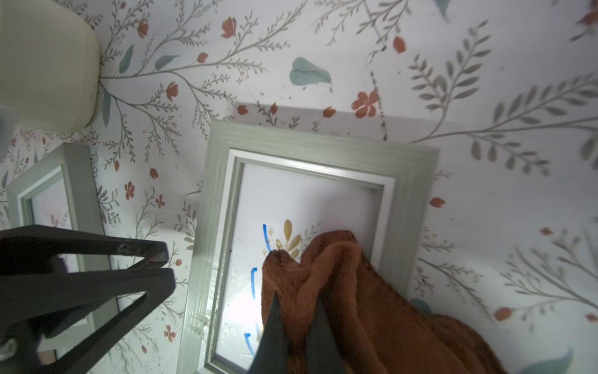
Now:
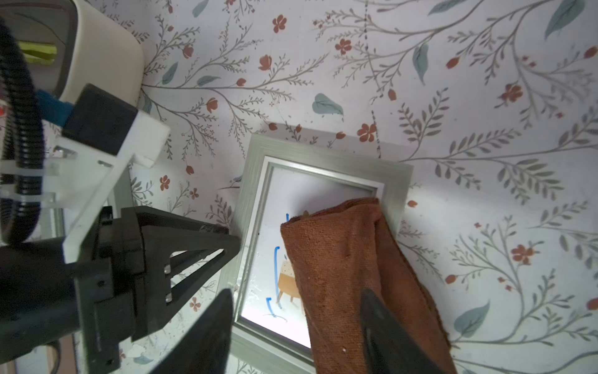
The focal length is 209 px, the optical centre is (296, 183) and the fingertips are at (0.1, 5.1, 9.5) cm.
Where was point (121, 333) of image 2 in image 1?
out of view
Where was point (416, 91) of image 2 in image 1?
[436, 34]
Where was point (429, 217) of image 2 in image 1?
[465, 220]
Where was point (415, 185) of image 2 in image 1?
[441, 174]
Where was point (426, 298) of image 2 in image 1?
[457, 347]
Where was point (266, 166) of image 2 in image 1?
[232, 163]
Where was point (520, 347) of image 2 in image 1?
out of view
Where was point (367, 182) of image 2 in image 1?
[369, 177]
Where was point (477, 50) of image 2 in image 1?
out of view
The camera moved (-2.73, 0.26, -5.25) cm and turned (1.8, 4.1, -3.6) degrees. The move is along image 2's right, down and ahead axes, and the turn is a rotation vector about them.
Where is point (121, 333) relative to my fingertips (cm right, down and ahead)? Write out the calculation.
In image 1: out of view, so can't triangulate
Depth ≈ 12.2 cm
Right of the camera ≈ -10.2 cm
Down from the camera ≈ 8.2 cm
Offset = (right, down, depth) − fingertips = (-10.2, 8.2, 12.2) − (0.1, 5.1, 9.5) = (-10.3, 3.1, 2.7) cm
Between the fingers? no
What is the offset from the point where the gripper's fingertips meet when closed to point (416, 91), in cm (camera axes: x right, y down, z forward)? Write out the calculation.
In image 1: (436, 34)
Lens distortion: small
Without the rotation = (436, 34) rotated by (-1.8, -4.1, 3.6) degrees = (421, 58)
Parallax in y = 58 − 91 = -33 px
Pixels from centre = 58 − 183 = -125 px
Depth = (focal length × move down − pixels from centre × move ahead) ÷ parallax = (209 × 0.26 − (-125) × (-5.25)) ÷ (-33) = (54.34 − 656.25) ÷ (-33) = -601.91 ÷ (-33) = 18.2 cm
Right of the camera ≈ 10.5 cm
Down from the camera ≈ -7.5 cm
Offset = (right, down, depth) − fingertips = (10.5, -7.5, 18.2) − (0.1, 5.1, 9.5) = (10.4, -12.6, 8.7) cm
Between the fingers? no
